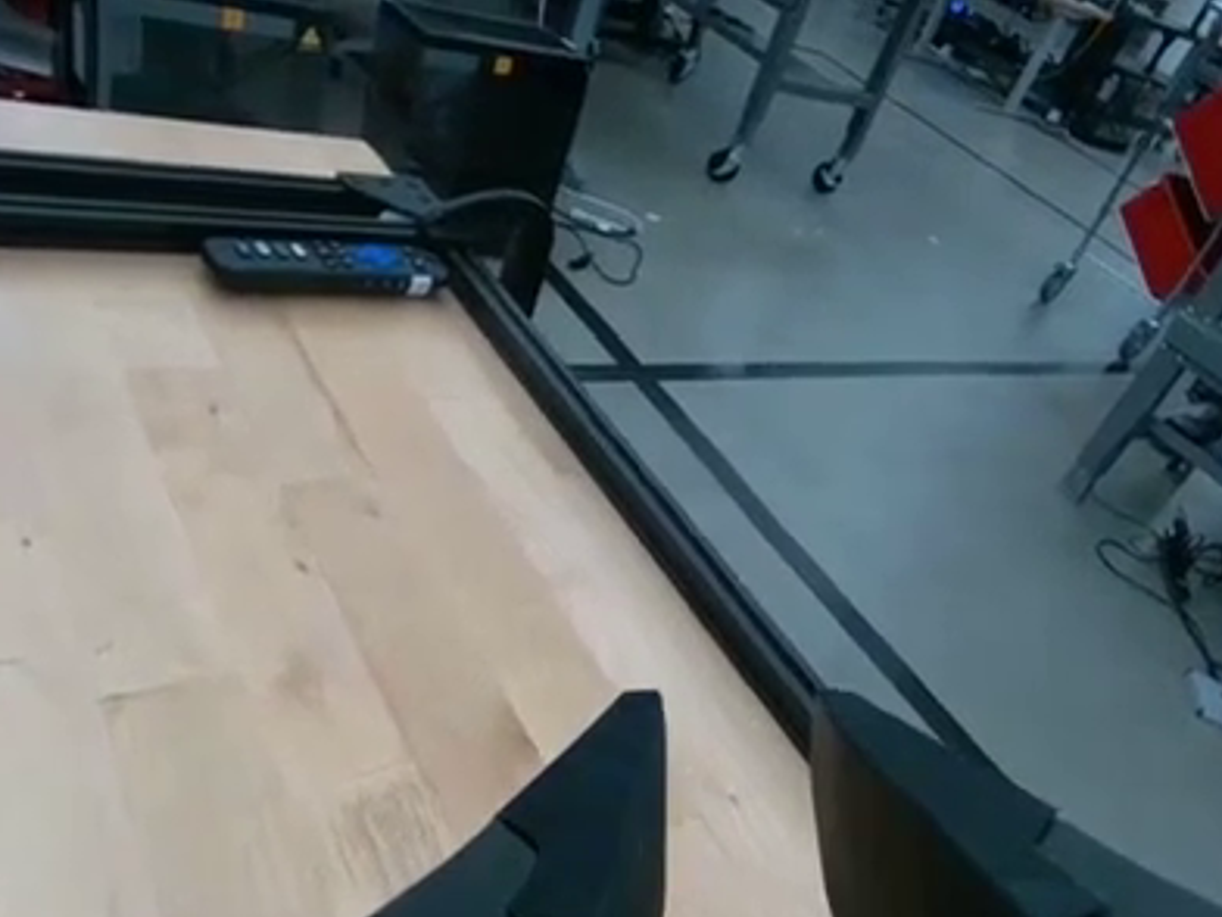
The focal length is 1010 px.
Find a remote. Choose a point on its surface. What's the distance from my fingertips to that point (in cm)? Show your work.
Where the fingertips would meet: pixel (741, 727), depth ≈ 10.9 cm
Remote: pixel (316, 266), depth ≈ 57.0 cm
Ahead = object depth - fingertip depth = 57.0 - 10.9 = 46.1 cm
Right of the fingertips ≈ -19.7 cm
Down from the fingertips ≈ -18.3 cm
Total distance = sqrt(ahead^2 + right^2 + down^2) = sqrt(46.1^2 + (-19.7)^2 + (-18.3)^2) = 53.4 cm
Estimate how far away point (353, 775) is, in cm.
35.4
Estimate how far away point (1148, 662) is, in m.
2.219
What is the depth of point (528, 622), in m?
0.439
